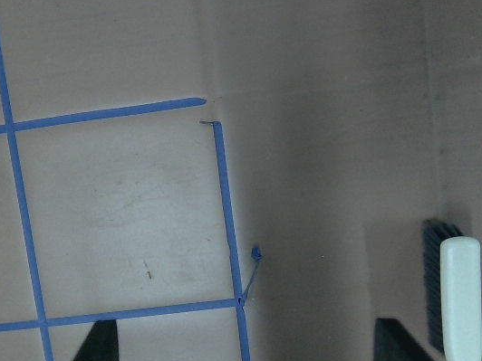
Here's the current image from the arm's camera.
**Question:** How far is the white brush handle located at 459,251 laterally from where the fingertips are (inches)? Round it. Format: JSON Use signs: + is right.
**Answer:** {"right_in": 9}

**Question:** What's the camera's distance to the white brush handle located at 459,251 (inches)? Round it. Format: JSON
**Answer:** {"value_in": 17}

